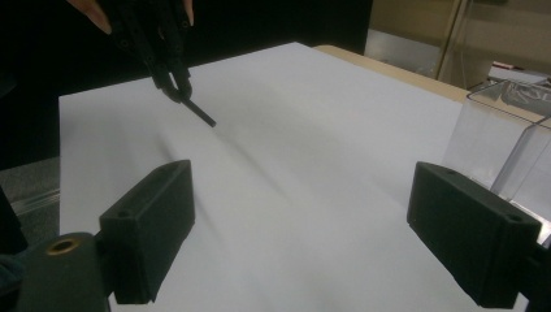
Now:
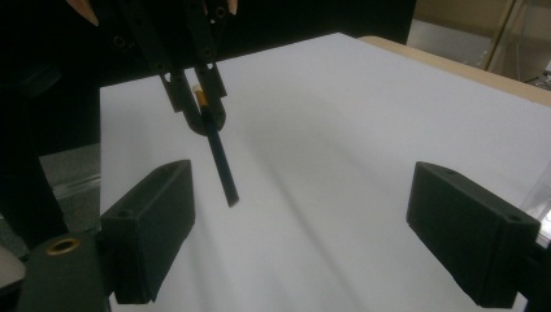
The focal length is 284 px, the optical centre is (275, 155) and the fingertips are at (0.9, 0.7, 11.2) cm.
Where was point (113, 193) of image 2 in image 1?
[75, 207]
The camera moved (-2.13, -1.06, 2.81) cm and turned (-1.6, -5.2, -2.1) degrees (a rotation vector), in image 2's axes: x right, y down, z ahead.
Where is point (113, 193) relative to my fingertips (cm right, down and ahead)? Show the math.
Match in image 1: (75, 207)
Lens distortion: small
Corrected for the turn = (75, 207) rotated by (1.6, 5.2, 2.1) degrees = (111, 190)
Parallax in y = 190 - 193 = -3 px, too small to triangulate
Depth ~ 28.1 cm
Right of the camera = (x - centre x) * depth / focal length = (113 - 275) * 28.1 / 284 = -16.0 cm
Down from the camera = (y - centre y) * depth / focal length = (193 - 155) * 28.1 / 284 = 3.8 cm
From the fingertips = (right, down, depth) - fingertips = (-16.0, 3.8, 28.1) - (0.9, 0.7, 11.2) = (-16.9, 3.1, 16.9) cm
Between the fingers? no
